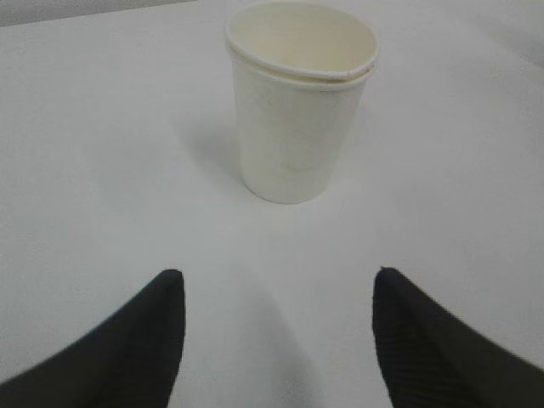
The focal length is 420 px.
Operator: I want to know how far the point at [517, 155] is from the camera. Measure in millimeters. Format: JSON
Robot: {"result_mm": 276}
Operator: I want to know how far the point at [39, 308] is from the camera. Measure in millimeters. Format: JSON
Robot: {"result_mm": 177}
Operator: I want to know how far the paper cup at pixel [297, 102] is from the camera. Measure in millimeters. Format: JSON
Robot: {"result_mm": 176}
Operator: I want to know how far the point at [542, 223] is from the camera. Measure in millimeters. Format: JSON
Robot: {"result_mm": 232}
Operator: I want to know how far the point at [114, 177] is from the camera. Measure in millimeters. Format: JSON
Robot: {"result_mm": 236}
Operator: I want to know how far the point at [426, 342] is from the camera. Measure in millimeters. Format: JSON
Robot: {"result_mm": 83}
